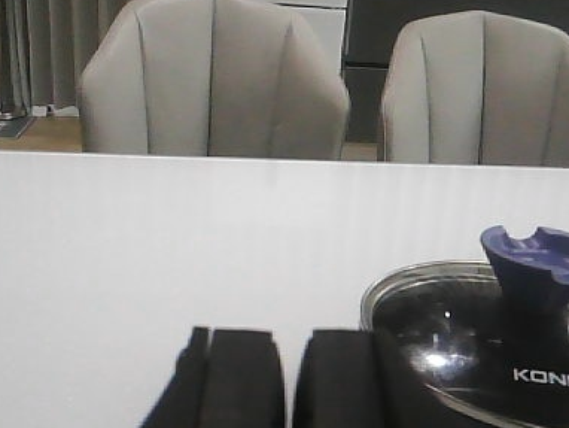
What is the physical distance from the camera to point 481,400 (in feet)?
1.021

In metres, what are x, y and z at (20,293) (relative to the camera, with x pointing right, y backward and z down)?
(-0.201, -0.559, 0.060)

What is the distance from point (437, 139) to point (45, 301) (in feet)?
3.263

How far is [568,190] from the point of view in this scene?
0.892 metres

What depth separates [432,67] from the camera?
1.384 m

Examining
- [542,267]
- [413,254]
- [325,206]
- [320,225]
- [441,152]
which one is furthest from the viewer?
[441,152]

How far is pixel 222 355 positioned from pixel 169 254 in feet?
1.793

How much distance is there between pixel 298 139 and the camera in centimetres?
135.1

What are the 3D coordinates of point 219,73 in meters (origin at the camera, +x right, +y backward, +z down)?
(-0.123, -1.389, -0.267)

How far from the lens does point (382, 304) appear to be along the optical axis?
0.399m

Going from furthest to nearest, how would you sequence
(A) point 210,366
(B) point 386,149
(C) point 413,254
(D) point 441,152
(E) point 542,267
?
(D) point 441,152
(B) point 386,149
(C) point 413,254
(E) point 542,267
(A) point 210,366

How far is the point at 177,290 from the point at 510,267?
12.04 inches

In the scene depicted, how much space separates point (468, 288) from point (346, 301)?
6.69 inches

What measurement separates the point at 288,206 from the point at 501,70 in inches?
32.03

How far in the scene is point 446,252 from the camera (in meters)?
0.685

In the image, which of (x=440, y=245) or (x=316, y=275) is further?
(x=440, y=245)

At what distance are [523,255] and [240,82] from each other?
42.74 inches

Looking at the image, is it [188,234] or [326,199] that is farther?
[326,199]

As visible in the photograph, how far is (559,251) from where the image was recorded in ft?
1.197

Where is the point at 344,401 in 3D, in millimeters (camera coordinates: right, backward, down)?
(8, -98, 25)

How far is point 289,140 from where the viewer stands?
1362 millimetres

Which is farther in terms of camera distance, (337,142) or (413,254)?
(337,142)

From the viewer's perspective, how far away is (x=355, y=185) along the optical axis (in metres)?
0.855
